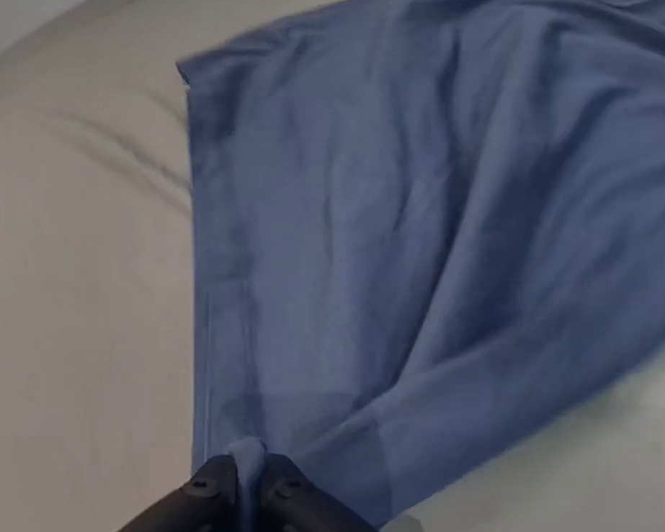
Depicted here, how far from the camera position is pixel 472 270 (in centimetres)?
18.3

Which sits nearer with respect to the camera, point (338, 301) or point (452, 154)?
point (338, 301)

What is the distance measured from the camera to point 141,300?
227 mm

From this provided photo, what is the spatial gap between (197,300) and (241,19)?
0.407 metres

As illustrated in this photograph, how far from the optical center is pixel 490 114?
0.791 feet

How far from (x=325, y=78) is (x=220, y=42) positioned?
204 millimetres

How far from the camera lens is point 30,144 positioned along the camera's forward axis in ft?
1.269

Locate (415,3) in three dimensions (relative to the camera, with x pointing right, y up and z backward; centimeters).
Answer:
(8.6, 23.9, -32.8)

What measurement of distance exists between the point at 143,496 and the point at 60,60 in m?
0.734

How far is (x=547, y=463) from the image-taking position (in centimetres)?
14.8

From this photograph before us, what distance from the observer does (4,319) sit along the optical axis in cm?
23.6

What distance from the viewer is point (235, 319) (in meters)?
0.205

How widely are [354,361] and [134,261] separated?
162 mm

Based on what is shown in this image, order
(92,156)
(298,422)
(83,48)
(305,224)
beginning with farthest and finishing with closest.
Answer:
(83,48) → (92,156) → (305,224) → (298,422)

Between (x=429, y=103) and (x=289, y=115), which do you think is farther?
(x=289, y=115)

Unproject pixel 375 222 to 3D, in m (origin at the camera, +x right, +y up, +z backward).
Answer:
(0.023, 0.023, -0.212)

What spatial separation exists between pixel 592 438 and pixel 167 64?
0.507 meters

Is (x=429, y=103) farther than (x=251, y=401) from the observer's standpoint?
Yes

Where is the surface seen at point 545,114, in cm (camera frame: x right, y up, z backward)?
(13.8, 9.4, -23.0)

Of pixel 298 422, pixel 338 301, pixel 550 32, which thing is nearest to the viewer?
pixel 298 422

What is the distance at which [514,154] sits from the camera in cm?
21.1

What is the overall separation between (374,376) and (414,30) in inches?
11.22

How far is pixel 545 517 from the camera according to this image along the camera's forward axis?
0.443ft
